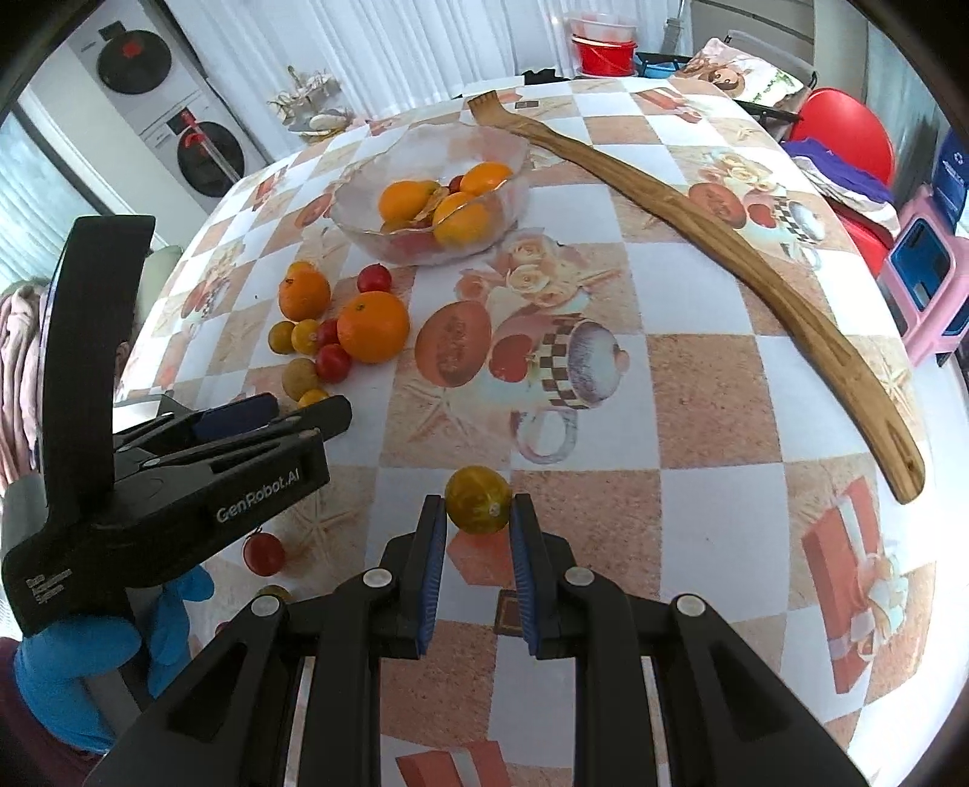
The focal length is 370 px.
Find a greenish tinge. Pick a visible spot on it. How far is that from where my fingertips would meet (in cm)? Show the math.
Where the fingertips would meet: pixel (478, 516), depth ≈ 12.9 cm
Greenish tinge: pixel (477, 500), depth ≈ 11.6 cm
Ahead = object depth - fingertip depth = 11.6 - 12.9 = -1.3 cm
Right of the fingertips ≈ 0.0 cm
Down from the fingertips ≈ -0.9 cm
Distance = √(ahead² + right² + down²) = √((-1.3)² + 0.0² + (-0.9)²) = 1.6 cm
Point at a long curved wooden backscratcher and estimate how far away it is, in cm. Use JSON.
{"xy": [697, 212], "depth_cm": 16.9}
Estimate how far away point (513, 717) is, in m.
0.113
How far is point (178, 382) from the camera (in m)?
0.263
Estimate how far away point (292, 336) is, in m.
0.203
